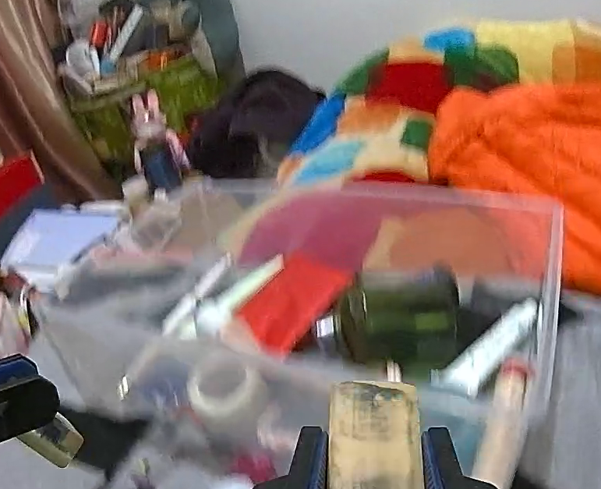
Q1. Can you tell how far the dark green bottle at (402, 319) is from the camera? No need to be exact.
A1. 23 centimeters

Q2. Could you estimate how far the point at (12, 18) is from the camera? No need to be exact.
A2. 156 centimeters

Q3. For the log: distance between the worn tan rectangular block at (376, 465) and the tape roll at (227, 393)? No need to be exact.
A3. 10 centimeters

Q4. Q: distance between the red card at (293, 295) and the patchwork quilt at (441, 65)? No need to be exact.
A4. 69 centimeters

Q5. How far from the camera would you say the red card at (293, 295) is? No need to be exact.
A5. 29 centimeters

